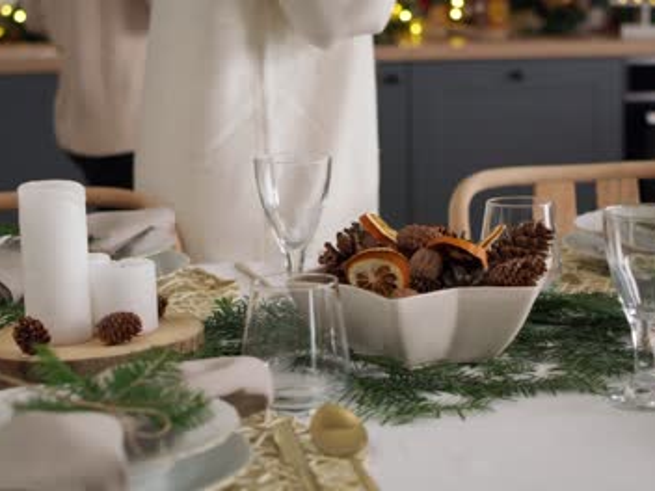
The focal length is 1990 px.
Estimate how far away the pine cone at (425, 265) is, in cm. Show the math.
Endpoints: (409, 263), (442, 263)
Real size ≈ 3.6 cm
Size in pixels = 442 − 409 = 33 px
Depth = focal length × real size / size in pixels = 1990 × 3.6 / 33 = 217.1 cm
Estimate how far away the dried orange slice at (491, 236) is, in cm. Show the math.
Endpoints: (505, 224), (482, 247)
Real size ≈ 3.9 cm
Size in pixels = √((505 − 482)² + (247 − 224)²) = 33 px
Depth = focal length × real size / size in pixels = 1990 × 3.9 / 33 = 235.2 cm
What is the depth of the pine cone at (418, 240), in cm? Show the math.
Endpoints: (401, 252), (441, 226)
Real size ≈ 5.4 cm
Size in pixels = √((441 − 401)² + (252 − 226)²) = 48 px
Depth = focal length × real size / size in pixels = 1990 × 5.4 / 48 = 223.9 cm
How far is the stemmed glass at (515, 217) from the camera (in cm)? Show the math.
Endpoints: (542, 198), (542, 289)
Real size ≈ 11.2 cm
Size in pixels = 289 − 198 = 91 px
Depth = focal length × real size / size in pixels = 1990 × 11.2 / 91 = 244.9 cm
